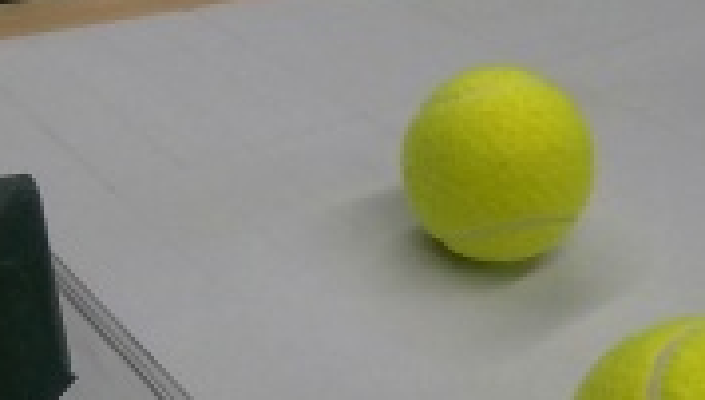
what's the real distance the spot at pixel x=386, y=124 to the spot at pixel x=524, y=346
Approx. 15.3cm
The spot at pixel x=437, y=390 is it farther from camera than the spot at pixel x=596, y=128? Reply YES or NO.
NO
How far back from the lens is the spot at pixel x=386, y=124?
Approx. 38.9cm
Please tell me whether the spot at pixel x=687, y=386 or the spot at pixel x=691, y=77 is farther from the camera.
The spot at pixel x=691, y=77
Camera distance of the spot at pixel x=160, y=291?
Approx. 27.9cm
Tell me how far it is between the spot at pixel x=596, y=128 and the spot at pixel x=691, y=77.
Approx. 10.4cm
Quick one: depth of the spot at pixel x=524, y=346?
Approx. 26.4cm
